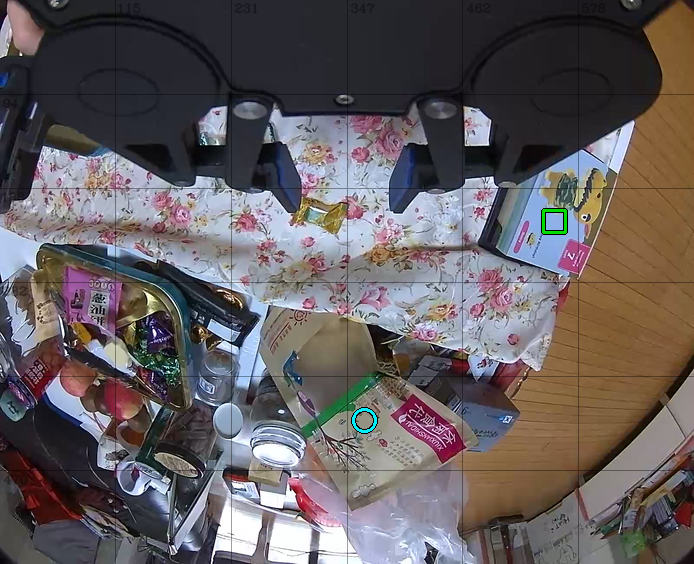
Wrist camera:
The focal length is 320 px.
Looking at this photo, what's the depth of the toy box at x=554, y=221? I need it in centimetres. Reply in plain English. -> The toy box at x=554, y=221 lies at roughly 26.8 cm from the camera.
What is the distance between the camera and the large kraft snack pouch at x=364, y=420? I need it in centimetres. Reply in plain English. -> From the viewpoint of this photo, the large kraft snack pouch at x=364, y=420 is 28.7 cm away.
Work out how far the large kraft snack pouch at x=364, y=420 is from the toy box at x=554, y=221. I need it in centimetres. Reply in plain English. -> The Euclidean distance from the large kraft snack pouch at x=364, y=420 to the toy box at x=554, y=221 measures 27.0 cm.
